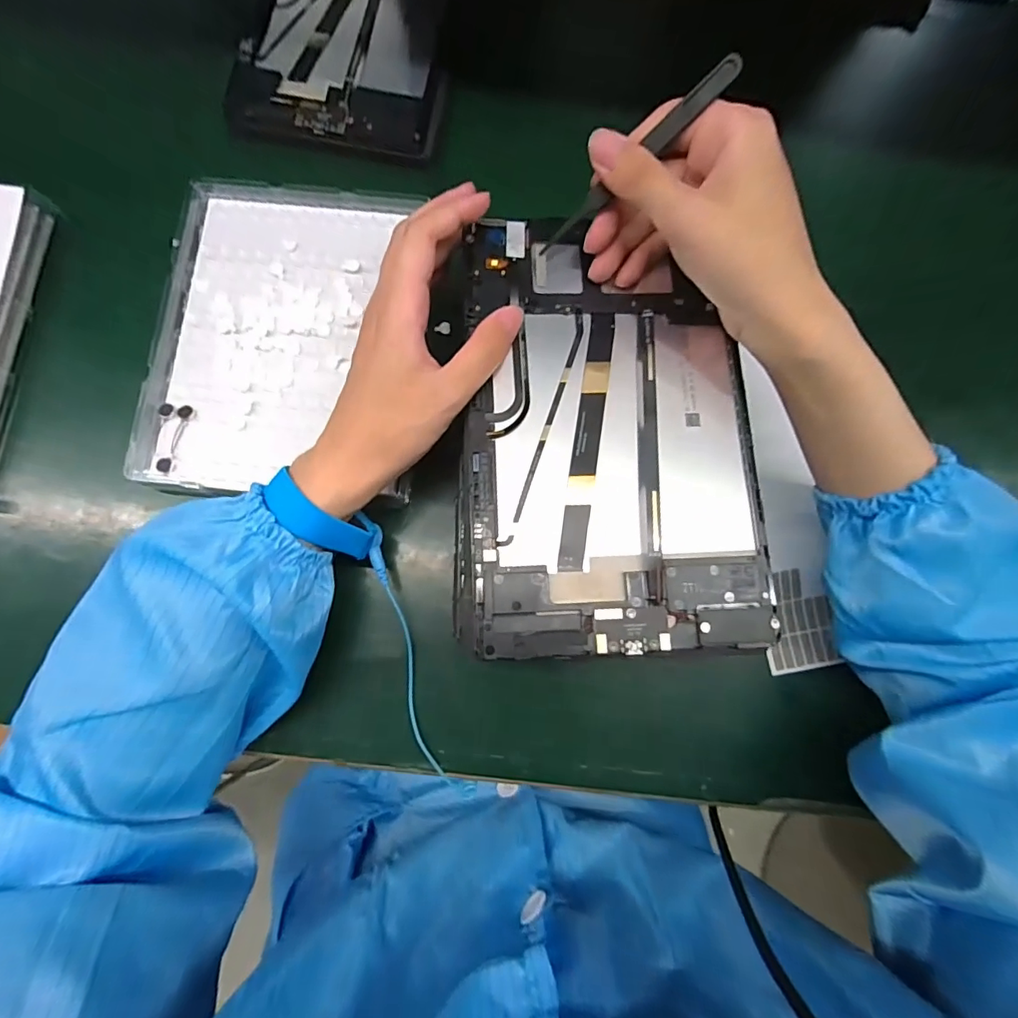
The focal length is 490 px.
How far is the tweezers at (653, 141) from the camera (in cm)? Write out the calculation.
Edge pixels: (543, 254), (742, 59)
True size across the line of sight ≈ 13.6 cm
Size in the image = √((742 - 543)² + (254 - 59)²) = 279 px
Distance from the camera = focal length · true size / size in the image = 490 · 13.6 / 279 = 23.9 cm
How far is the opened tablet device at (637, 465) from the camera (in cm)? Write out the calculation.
Edge pixels: (553, 221), (553, 657)
True size across the line of sight ≈ 22.6 cm
Size in the image = 657 - 221 = 436 px
Distance from the camera = focal length · true size / size in the image = 490 · 22.6 / 436 = 25.4 cm
